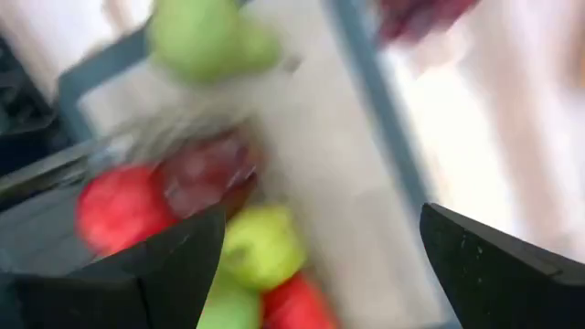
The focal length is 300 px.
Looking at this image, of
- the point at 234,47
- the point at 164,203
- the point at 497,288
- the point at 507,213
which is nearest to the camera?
the point at 497,288

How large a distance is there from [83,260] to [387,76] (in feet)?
1.04

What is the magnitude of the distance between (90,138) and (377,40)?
0.28 m

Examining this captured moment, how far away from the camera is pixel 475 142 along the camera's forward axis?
0.26 m

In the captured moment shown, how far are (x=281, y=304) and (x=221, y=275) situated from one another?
2.54 inches

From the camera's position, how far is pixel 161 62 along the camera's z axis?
20.0 centimetres

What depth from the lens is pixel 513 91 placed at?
24.3 centimetres

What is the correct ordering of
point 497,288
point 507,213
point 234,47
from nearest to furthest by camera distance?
point 497,288
point 234,47
point 507,213

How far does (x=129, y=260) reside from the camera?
64 millimetres

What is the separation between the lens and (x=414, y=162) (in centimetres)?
26.8

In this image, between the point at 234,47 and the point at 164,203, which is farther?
the point at 164,203

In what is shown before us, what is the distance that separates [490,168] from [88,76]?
0.38 meters

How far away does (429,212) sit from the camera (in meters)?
0.10

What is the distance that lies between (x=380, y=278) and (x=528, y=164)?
0.17 m

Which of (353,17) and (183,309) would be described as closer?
(183,309)

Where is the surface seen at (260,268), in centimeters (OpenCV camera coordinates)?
(-2.5, 8.0, 23.2)

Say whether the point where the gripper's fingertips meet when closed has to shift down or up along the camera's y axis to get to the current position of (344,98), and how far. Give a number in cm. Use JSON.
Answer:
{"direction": "up", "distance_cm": 7.7}

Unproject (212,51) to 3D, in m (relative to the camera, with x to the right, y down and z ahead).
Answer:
(-0.054, -0.076, 0.196)

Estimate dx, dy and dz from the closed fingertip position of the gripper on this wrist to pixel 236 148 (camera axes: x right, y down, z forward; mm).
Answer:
(-53, -32, 112)

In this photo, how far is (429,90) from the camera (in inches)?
9.81

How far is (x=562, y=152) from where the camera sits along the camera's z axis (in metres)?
0.25

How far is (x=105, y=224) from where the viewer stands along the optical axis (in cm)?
22.7

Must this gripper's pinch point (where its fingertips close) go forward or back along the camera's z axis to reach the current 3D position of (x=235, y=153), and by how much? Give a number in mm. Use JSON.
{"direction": "forward", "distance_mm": 112}

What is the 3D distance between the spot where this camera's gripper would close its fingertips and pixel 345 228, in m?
0.19

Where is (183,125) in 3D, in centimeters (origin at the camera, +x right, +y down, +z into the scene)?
(-10.3, -3.8, 27.7)

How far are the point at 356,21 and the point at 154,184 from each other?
0.685 ft
